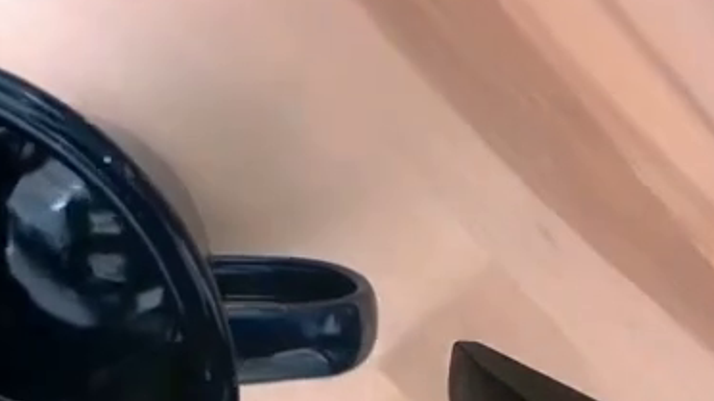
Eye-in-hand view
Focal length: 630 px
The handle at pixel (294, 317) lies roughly 0.4 in from the fingertips.
